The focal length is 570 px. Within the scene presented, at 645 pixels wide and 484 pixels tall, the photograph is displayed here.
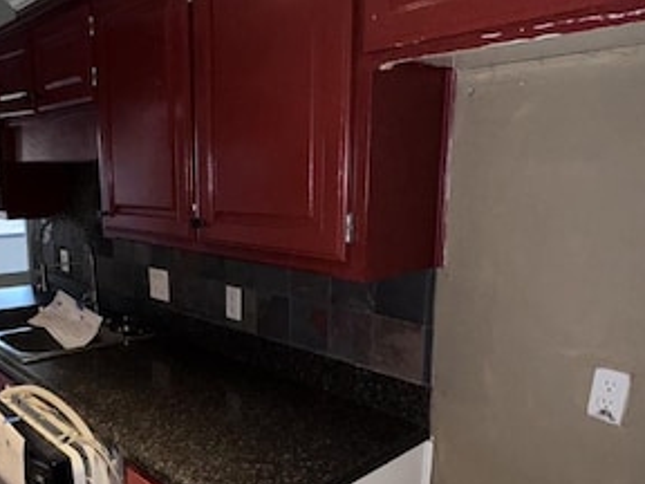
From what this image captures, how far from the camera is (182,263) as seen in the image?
214 centimetres

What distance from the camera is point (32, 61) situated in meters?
2.11

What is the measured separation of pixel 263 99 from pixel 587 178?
72 centimetres

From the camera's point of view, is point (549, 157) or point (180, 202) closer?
point (549, 157)

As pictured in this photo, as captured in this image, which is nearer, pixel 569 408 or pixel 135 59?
pixel 569 408

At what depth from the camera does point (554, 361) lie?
4.36 feet

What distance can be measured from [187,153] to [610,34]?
39.5 inches

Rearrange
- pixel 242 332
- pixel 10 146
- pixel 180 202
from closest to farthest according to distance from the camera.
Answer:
1. pixel 180 202
2. pixel 242 332
3. pixel 10 146

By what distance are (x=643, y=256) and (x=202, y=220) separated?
1.02 metres

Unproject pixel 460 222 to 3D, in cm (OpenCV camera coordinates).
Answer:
(31, -4, 144)

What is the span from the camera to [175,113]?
159cm

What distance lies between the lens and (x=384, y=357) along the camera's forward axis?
1.57 meters

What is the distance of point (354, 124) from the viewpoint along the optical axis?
1.24 m

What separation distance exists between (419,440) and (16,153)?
2.12 meters

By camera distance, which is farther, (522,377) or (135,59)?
(135,59)

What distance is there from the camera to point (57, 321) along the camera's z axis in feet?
7.63

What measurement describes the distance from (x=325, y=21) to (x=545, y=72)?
0.48 meters

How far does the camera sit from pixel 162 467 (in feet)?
4.04

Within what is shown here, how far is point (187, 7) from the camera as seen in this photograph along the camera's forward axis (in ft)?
5.01

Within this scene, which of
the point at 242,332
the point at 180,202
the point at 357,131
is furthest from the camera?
the point at 242,332

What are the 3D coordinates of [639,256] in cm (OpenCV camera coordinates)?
(60, 4, 122)

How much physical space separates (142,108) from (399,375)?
1080 mm

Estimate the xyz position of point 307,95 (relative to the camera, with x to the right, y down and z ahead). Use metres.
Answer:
(-0.05, -0.32, 1.29)
